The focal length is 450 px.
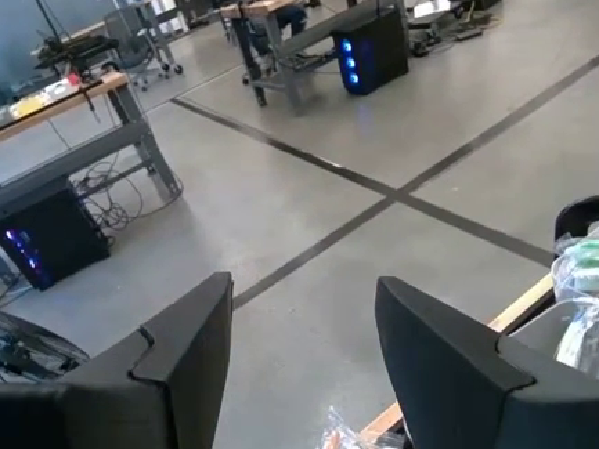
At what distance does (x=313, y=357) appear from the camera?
5.296 ft

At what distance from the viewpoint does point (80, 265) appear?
2.559 m

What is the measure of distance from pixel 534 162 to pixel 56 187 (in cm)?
249.4

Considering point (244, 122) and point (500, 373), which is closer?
point (500, 373)

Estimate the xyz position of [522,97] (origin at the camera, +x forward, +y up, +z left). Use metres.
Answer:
(2.771, 0.761, -1.326)

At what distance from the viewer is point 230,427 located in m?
1.462

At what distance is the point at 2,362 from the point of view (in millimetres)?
1423

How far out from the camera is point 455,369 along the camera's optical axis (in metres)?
0.072

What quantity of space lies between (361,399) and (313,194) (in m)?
1.353

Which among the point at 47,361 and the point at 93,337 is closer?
the point at 47,361

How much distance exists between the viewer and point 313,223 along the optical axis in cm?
232.0

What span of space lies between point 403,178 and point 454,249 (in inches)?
25.89

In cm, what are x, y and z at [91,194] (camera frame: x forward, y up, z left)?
(272.9, 19.2, 131.0)

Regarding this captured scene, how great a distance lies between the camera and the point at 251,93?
173.04 inches

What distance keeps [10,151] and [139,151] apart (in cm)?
87.5

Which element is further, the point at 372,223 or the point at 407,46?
the point at 407,46

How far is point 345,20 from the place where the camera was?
344.5cm

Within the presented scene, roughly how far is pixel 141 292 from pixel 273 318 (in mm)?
800

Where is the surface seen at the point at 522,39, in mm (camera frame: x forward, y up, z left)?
(3514, 1409, -1685)

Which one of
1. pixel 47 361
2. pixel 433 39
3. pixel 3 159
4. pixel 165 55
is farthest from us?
pixel 165 55

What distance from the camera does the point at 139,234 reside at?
9.045ft

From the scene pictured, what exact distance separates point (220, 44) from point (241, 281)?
469.9 cm

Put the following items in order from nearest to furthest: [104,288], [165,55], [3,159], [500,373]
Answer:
[500,373], [104,288], [3,159], [165,55]
